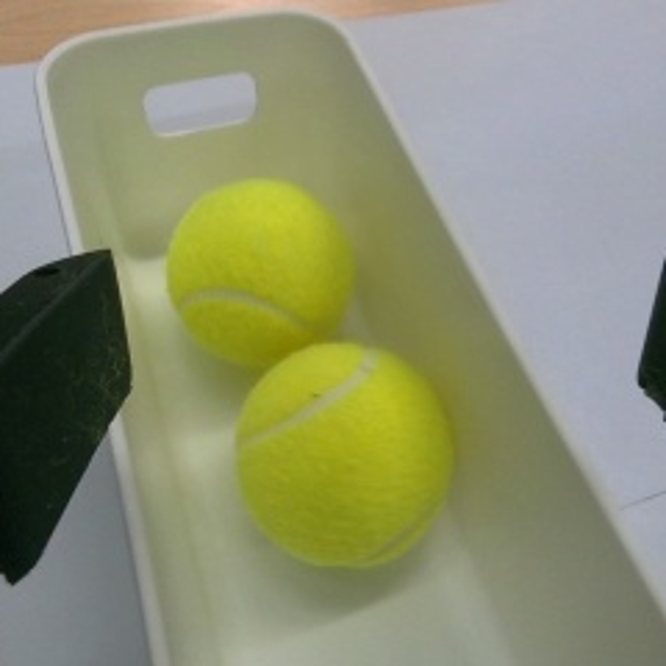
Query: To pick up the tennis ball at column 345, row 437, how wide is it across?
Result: The tennis ball at column 345, row 437: about 6.3cm.
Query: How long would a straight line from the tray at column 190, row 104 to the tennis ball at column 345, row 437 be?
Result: Around 21.4cm.
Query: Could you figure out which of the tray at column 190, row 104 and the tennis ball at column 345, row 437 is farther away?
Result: The tray, by depth.
